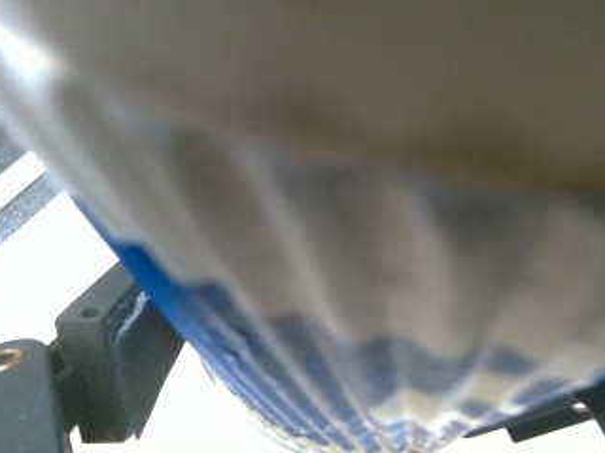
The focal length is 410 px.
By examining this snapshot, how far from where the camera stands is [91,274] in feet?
1.298

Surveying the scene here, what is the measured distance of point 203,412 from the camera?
1.116 ft

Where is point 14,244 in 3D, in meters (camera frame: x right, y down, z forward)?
(-0.283, 0.018, 0.409)

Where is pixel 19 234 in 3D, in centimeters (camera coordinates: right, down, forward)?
(-28.1, 0.8, 41.4)

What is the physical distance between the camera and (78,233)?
414mm

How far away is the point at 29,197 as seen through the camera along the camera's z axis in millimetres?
1183

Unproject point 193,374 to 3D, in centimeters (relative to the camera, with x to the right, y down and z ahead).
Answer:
(-9.3, 12.7, 35.4)

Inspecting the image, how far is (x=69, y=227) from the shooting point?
0.417m

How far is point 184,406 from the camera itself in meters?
0.342

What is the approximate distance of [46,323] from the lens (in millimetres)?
375

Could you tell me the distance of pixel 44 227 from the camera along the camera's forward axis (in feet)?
1.368

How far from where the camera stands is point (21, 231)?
415 mm
